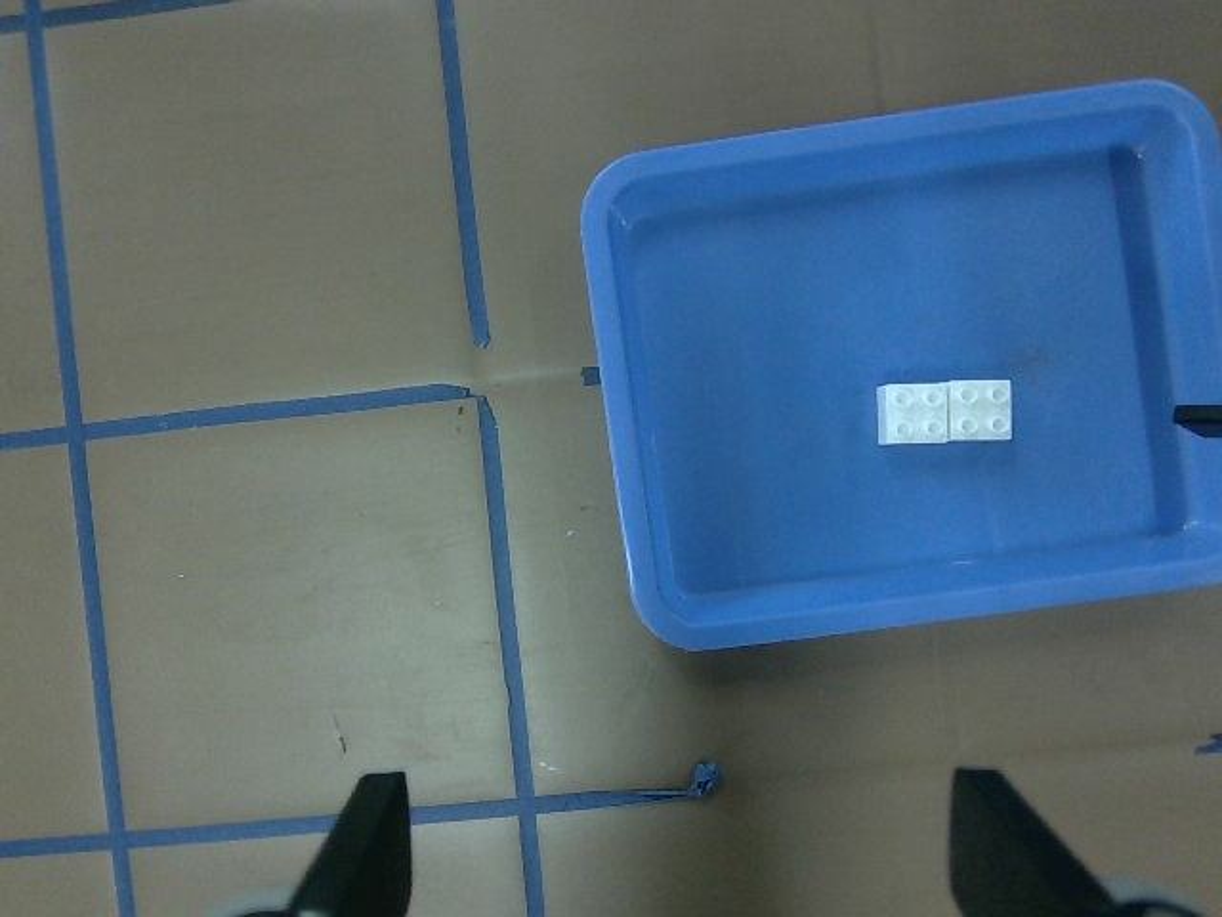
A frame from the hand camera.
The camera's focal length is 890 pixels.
I'm wondering whether the block at (909,409) is less wide than 0.9 inches. Write 1 for yes and 0 for no.
Answer: 0
